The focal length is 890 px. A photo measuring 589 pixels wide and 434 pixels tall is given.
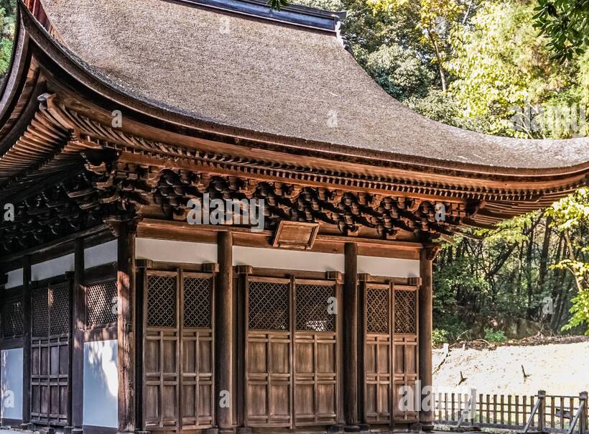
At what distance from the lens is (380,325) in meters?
13.1

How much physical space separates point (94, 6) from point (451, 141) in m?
5.91

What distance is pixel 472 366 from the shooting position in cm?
2581

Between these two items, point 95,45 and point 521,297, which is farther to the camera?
point 521,297

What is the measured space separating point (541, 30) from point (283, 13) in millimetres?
8338

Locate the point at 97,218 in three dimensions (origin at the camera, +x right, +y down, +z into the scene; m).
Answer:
(-2.49, 0.02, 11.09)

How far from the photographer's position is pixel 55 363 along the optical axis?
12.1 metres

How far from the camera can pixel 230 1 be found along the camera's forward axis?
52.1 ft

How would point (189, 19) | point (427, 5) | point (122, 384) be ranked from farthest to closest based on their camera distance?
point (427, 5), point (189, 19), point (122, 384)

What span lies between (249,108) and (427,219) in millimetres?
3228

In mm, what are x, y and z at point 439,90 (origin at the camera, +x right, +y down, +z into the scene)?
(5076, -4435, 31968)

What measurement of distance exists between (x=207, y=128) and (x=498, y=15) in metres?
16.7

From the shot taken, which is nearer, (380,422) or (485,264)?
(380,422)

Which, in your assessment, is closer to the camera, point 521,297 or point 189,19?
point 189,19

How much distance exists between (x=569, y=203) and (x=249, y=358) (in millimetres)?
15928

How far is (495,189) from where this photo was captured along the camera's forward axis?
13.0 meters

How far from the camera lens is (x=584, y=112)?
2385 cm

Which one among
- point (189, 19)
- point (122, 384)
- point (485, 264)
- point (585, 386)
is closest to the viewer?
point (122, 384)

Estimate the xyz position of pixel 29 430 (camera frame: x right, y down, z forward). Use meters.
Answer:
(-3.85, 3.09, 12.56)

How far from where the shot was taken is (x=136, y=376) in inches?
415

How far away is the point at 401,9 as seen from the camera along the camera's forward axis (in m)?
34.8

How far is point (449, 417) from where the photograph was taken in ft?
65.7

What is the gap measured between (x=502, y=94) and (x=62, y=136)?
18771 millimetres
